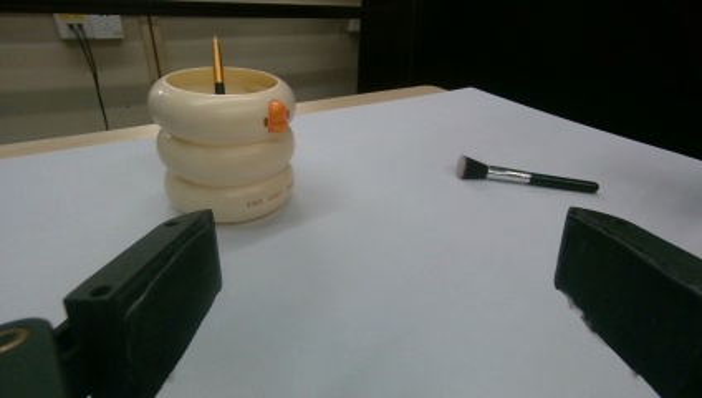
What's the depth to the spot at pixel column 507, row 344? Answer in m. I'd say 0.210 meters.
Need the farther of the cream ringed holder at column 227, row 140 and the black makeup brush at column 527, row 174 from the camera. My answer is the black makeup brush.
Please give distance of the thin orange-handled brush at column 219, row 65 from the cream ringed holder at column 227, row 140. Answer in m. Looks like 0.087 meters.
Determine whether the thin orange-handled brush at column 219, row 65 is positioned farther from the camera than the spot at pixel column 631, row 349. Return a boolean. True
What's the depth of the spot at pixel column 264, row 111 in this frame? Answer in m. Close to 0.241 meters.
Which is farther away in this picture, the spot at pixel column 535, row 181 or the spot at pixel column 502, row 83? The spot at pixel column 502, row 83 is the more distant one.
How far would I have to move to get from the spot at pixel column 535, row 181 to the black makeup brush at column 527, row 174 in a straight line? Answer in m. approx 0.011 meters
For this photo, is the spot at pixel column 629, row 322 or the spot at pixel column 441, row 72 closer to the camera? The spot at pixel column 629, row 322 sits closer.
